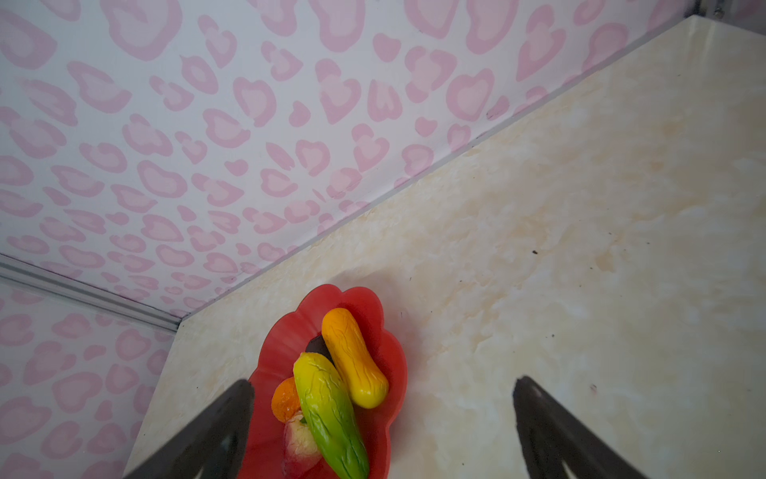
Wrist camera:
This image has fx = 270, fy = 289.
| fingertip plane to the red scalloped fruit bowl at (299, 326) | 24 centimeters |
| the red scalloped fruit bowl left/right of gripper | Left |
